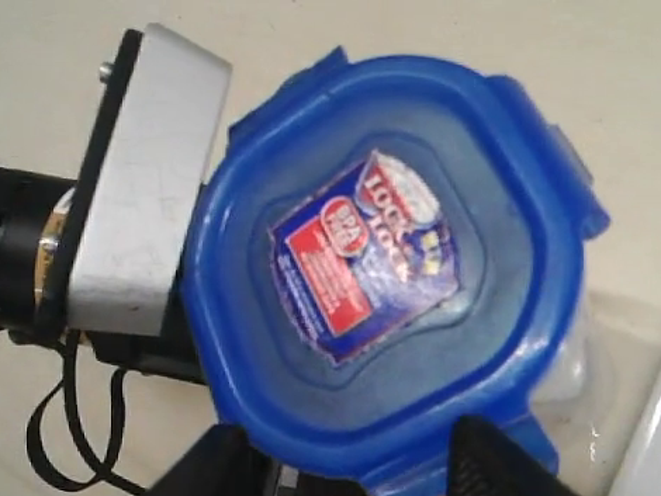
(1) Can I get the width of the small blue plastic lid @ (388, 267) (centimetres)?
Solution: 7.9 centimetres
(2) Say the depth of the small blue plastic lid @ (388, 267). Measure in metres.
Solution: 0.130 metres
